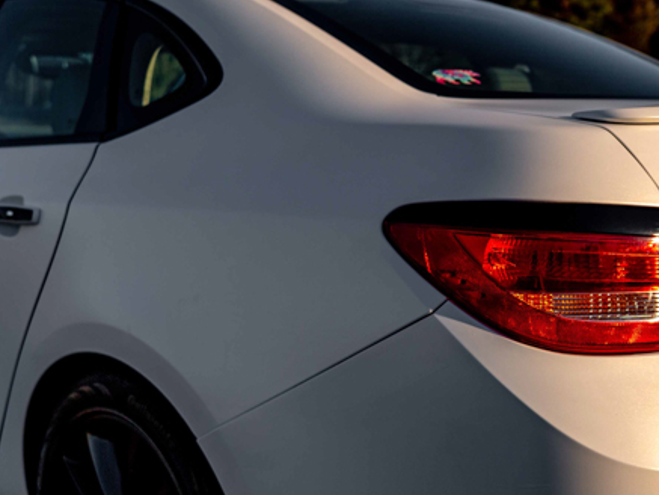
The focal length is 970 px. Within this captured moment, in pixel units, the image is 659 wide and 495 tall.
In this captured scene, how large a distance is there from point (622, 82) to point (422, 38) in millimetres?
438

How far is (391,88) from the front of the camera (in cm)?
171

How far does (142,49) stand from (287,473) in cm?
105

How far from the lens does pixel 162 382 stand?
1.71m

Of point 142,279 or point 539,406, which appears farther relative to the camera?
point 142,279

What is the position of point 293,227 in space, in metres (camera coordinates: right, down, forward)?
(-0.06, -0.03, 1.55)

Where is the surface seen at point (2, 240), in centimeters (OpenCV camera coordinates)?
(-71, -1, 213)

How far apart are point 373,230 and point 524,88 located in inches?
25.8

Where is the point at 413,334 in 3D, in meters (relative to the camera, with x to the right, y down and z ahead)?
(0.12, 0.12, 1.38)

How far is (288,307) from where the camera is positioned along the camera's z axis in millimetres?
1525

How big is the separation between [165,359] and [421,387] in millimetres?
532

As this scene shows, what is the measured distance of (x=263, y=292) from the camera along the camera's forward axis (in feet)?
5.14

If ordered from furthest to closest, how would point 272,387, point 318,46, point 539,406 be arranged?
point 318,46, point 272,387, point 539,406

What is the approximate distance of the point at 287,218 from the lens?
1568 mm

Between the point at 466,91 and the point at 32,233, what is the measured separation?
951mm

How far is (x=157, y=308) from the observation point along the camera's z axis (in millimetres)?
1727

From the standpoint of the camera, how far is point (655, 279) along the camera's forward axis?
1.35 metres

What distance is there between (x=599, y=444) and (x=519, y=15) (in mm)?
1694

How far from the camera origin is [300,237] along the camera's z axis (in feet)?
5.04

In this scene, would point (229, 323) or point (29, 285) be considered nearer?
point (229, 323)

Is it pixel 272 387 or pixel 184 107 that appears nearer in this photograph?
pixel 272 387

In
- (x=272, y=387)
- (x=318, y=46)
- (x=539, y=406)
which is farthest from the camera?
(x=318, y=46)

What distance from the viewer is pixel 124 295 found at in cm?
180
